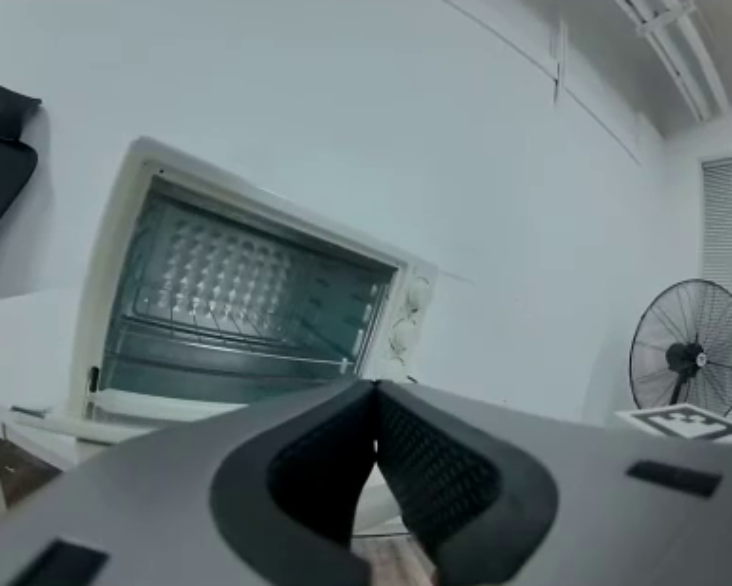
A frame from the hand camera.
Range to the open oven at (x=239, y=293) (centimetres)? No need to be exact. Relative to the camera, the open oven at (x=239, y=293) sits at a depth of 51 cm.
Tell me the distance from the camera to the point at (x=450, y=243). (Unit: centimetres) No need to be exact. Looking through the camera, the point at (x=450, y=243) is about 91 cm away.
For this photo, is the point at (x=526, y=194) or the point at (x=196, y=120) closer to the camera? For the point at (x=526, y=194) versus the point at (x=196, y=120), closer to the camera is the point at (x=196, y=120).
